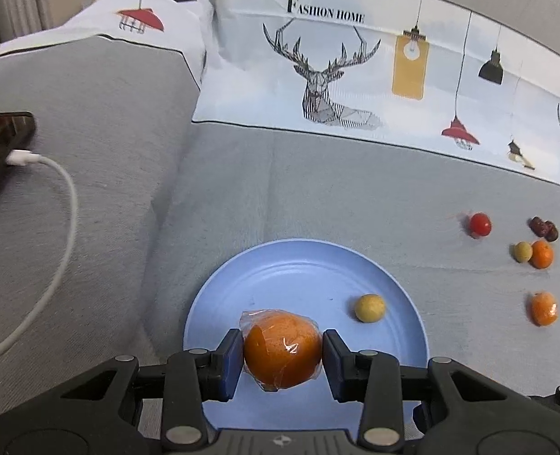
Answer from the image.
**What distance separates the spot at x=354, y=320 from the camera?**
28.5cm

**From the camera, how far is the spot at x=285, y=155?**
42.7cm

**What is the Euclidean distance between the spot at x=201, y=305 and the spot at x=157, y=289?**
5.5cm

**From the spot at x=241, y=112, how far is the spot at x=354, y=320?**
33.7cm

**What's the depth to the spot at x=180, y=238?**
32.5cm

